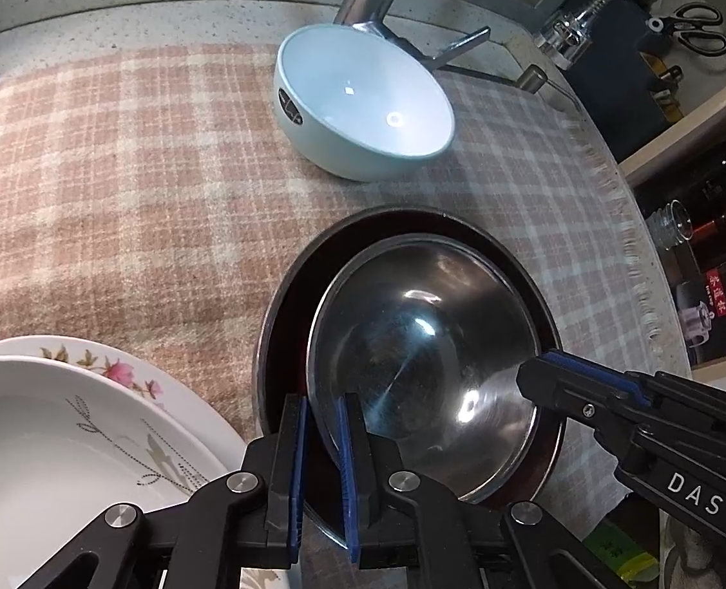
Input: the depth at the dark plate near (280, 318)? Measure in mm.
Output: 126 mm.
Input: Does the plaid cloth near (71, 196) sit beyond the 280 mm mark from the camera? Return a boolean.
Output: False
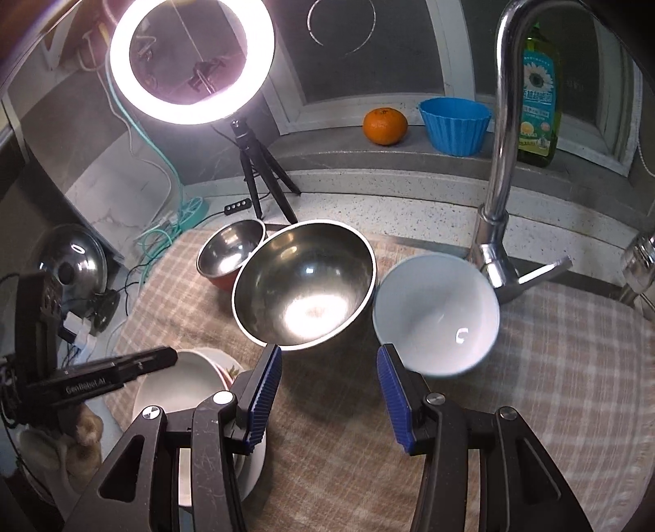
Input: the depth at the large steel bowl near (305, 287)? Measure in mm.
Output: 276 mm.
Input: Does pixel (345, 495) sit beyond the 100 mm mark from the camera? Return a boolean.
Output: True
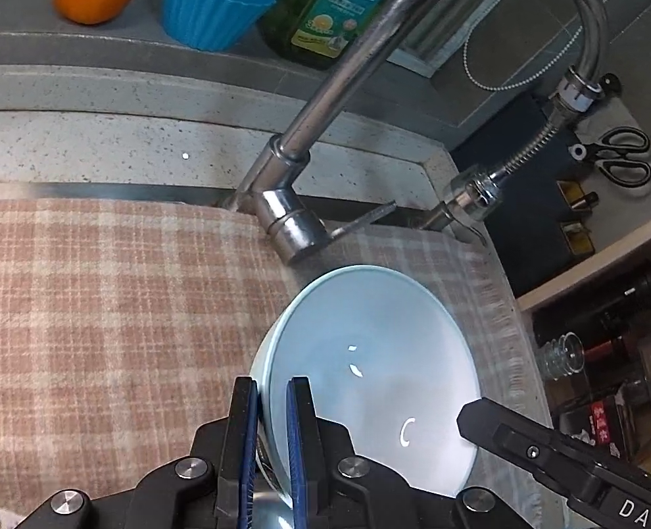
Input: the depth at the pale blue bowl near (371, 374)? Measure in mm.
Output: 176 mm.
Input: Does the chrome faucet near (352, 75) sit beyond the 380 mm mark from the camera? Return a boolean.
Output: False
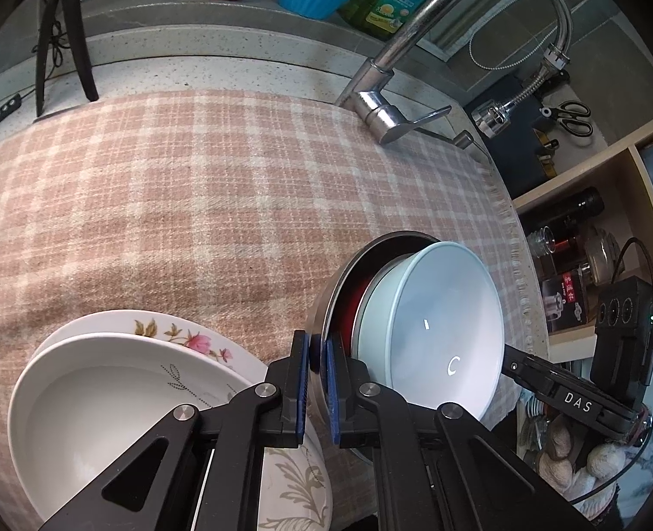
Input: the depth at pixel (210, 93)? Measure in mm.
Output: 200 mm.
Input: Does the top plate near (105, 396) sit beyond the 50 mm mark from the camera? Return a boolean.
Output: True
